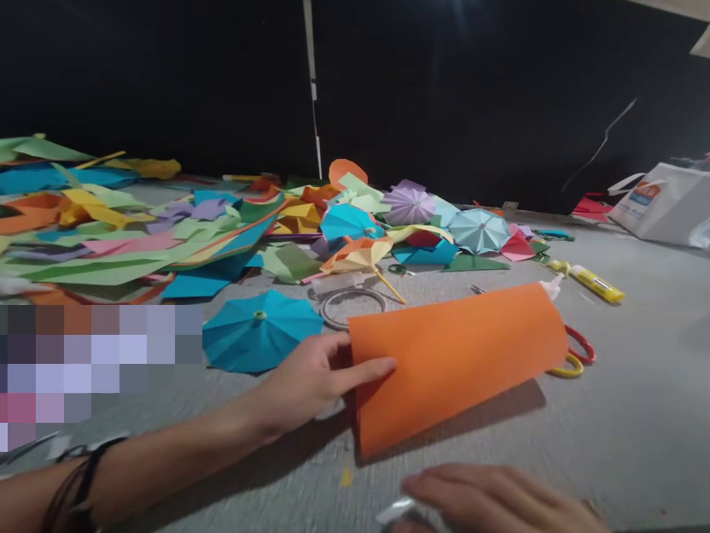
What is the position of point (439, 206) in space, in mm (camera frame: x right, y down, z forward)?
(206, -198, 645)

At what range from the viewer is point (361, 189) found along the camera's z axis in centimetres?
58.5

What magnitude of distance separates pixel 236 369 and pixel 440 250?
35.1 cm

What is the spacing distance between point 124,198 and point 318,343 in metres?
0.63

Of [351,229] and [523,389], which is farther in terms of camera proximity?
[351,229]

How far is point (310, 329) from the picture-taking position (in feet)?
1.18

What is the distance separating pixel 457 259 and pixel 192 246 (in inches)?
17.68

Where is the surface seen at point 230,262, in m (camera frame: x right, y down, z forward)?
(-0.172, -0.010, 0.465)

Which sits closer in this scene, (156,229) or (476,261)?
(476,261)

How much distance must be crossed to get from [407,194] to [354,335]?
0.41 m

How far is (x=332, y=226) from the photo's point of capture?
1.452ft

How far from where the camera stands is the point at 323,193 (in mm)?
587

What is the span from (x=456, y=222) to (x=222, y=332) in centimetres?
44.8

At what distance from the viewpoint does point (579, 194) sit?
72.2 centimetres

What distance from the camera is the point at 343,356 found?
0.28m

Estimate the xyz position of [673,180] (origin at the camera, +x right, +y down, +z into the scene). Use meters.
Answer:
(0.845, -0.303, 0.532)

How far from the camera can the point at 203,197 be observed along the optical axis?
0.68 meters

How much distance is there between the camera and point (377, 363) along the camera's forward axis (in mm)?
269

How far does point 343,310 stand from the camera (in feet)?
1.33

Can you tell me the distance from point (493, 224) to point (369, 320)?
0.41 metres

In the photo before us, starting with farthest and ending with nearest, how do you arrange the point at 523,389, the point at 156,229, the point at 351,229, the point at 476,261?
the point at 156,229 → the point at 476,261 → the point at 351,229 → the point at 523,389

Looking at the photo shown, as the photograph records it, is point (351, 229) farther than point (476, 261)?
No

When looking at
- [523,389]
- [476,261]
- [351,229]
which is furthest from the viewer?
[476,261]
